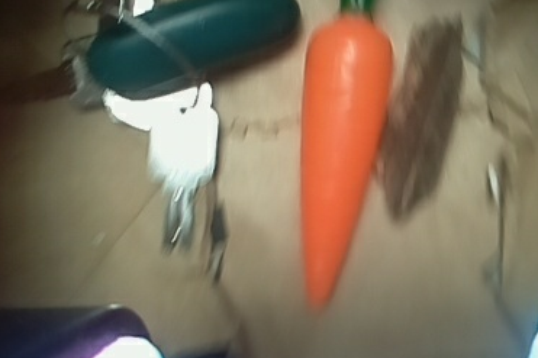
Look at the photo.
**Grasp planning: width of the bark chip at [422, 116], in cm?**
Roughly 2.4 cm

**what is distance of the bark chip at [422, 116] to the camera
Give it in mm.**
Roughly 174 mm

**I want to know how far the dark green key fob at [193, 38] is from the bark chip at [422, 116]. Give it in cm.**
Roughly 8.5 cm

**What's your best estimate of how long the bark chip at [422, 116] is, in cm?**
Roughly 7.6 cm

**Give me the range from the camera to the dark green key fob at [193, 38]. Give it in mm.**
Roughly 163 mm

